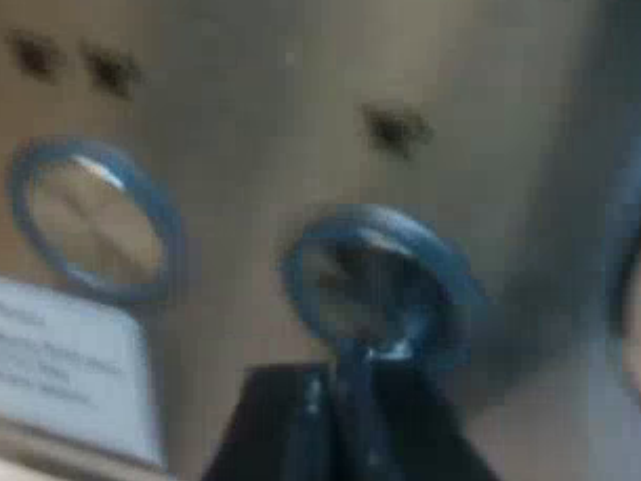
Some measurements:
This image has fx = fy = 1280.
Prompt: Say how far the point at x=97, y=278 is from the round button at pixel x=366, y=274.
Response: 3 centimetres or so.

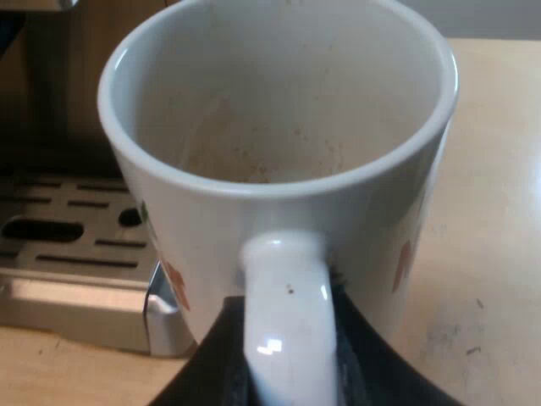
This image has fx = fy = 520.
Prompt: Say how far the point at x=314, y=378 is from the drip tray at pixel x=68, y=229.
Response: 30 centimetres or so.

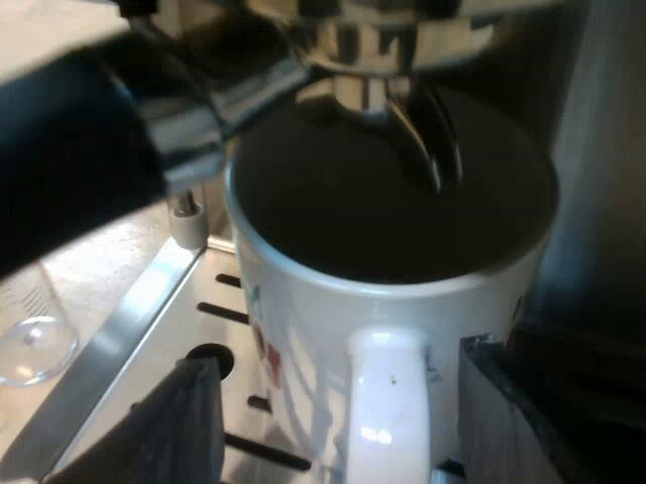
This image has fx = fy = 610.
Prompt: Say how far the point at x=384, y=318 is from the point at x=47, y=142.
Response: 8 centimetres or so.

